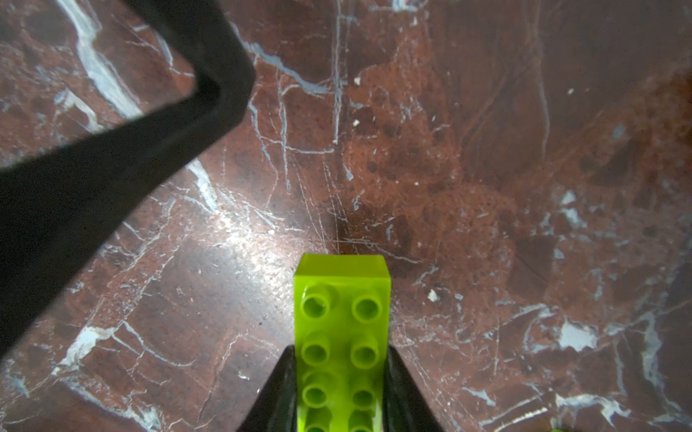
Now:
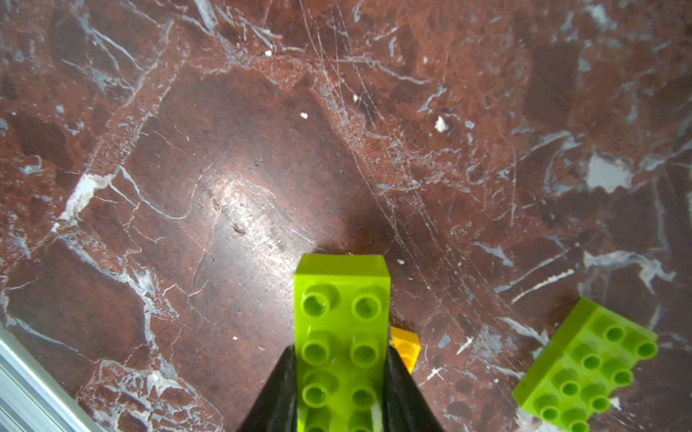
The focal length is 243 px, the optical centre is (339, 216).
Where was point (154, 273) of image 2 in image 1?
[160, 410]
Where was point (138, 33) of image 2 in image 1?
[139, 209]
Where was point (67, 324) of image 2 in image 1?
out of view
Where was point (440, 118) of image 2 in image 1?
[432, 290]
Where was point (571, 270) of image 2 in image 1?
[545, 408]
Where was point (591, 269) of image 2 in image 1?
[561, 408]
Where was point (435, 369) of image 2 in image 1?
out of view
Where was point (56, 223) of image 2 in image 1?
[57, 367]
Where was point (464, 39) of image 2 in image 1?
[454, 229]
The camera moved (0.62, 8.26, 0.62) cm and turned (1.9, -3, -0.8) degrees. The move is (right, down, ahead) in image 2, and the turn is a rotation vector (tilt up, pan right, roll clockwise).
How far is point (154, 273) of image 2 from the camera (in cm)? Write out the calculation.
Same point in image 1: (160, 410)
Lens distortion: small, but non-square pixels can throw off triangulation
Depth ≈ 14.3 cm
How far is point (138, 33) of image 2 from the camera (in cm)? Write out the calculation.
Same point in image 1: (139, 209)
Lens distortion: small, but non-square pixels can throw off triangulation
Depth ≈ 11.8 cm
